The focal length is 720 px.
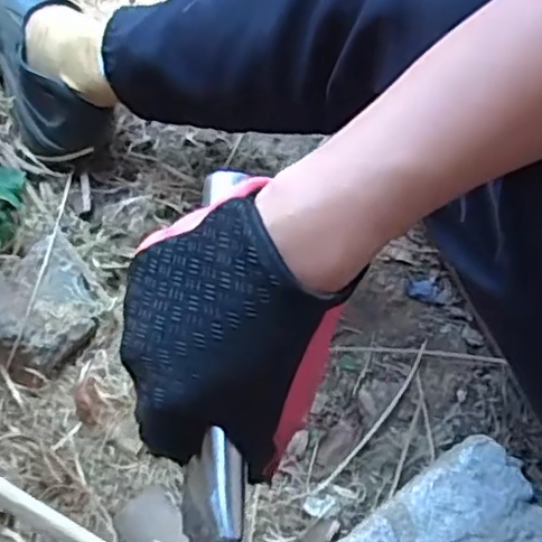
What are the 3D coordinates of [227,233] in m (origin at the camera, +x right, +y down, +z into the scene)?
(-0.018, -0.016, 0.308)

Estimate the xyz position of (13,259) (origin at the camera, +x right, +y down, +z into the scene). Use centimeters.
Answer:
(-23.0, -1.1, 65.4)

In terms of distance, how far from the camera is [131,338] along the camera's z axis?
0.323 meters

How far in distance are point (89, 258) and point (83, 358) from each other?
9.3 centimetres

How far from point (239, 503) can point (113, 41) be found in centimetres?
42.2

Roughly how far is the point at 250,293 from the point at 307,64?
242 millimetres

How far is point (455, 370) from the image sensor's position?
0.661 meters

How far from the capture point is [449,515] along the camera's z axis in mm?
523

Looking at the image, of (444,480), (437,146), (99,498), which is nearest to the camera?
(437,146)

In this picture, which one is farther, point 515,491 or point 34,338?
point 34,338

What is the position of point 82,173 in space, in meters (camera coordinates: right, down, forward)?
(-0.187, -0.098, 0.721)

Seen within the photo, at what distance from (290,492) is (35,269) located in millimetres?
300

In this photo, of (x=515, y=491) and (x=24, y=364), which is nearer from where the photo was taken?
(x=515, y=491)

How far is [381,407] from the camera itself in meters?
0.651

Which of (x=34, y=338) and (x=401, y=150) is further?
(x=34, y=338)

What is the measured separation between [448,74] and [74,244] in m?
0.449

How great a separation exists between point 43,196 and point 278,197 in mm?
445

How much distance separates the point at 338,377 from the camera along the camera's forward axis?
2.168 ft

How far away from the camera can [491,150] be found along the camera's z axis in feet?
1.008

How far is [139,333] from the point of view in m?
0.322

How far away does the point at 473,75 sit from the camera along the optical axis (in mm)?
309

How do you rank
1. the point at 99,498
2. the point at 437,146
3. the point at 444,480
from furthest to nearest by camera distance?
the point at 99,498
the point at 444,480
the point at 437,146

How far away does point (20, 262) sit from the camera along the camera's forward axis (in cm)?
65.6
